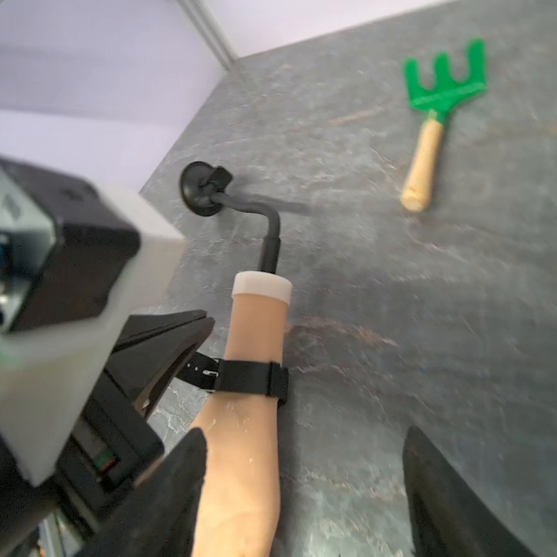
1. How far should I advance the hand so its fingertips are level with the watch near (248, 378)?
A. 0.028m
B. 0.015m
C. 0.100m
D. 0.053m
C. 0.100m
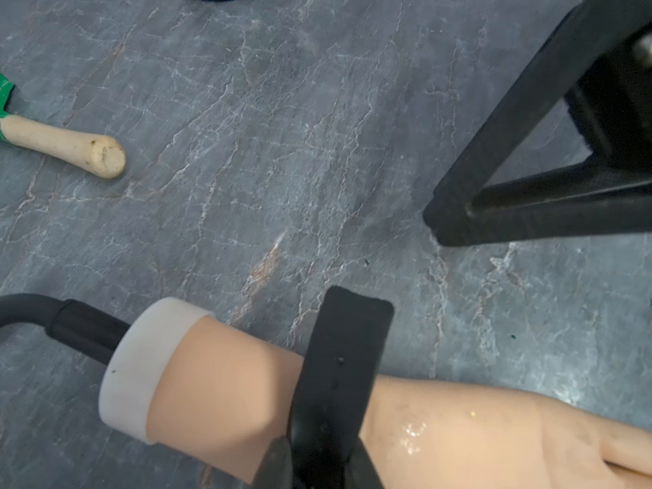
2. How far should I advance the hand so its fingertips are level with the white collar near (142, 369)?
0.018m.
